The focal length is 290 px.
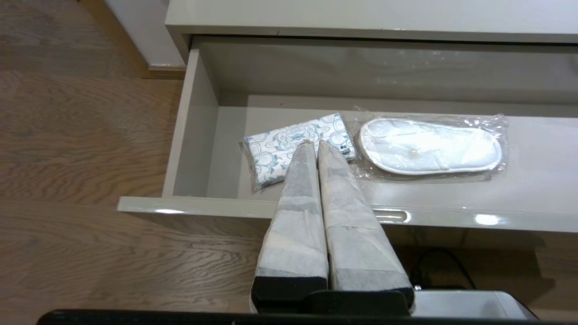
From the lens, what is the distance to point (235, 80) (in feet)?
1.904

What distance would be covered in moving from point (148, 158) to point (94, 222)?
0.893 ft

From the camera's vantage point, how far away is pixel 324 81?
0.571m

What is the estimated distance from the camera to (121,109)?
110.1cm

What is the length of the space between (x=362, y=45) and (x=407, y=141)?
0.190 meters

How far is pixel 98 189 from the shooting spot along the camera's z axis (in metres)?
1.008

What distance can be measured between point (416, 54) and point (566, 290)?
865 millimetres

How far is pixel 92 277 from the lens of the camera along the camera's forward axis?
0.912m

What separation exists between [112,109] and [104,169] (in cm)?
24.1

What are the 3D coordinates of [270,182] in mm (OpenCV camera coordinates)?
(-34, 28, 562)

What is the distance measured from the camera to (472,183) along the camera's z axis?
0.549 m

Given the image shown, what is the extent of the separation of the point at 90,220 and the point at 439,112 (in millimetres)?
1088

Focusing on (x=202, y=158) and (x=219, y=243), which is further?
(x=219, y=243)

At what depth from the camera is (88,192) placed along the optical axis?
1.007 metres

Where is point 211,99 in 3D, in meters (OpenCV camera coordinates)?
(-0.152, -0.133, 0.576)

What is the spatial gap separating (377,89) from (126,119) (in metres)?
0.935

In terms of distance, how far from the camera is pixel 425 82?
0.557 meters

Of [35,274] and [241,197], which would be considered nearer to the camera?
[241,197]

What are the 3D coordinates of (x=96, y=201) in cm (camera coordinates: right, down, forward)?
(-65.6, 11.7, 99.5)

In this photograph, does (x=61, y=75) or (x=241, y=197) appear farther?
(x=61, y=75)

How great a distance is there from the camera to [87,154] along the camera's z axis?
3.447 ft
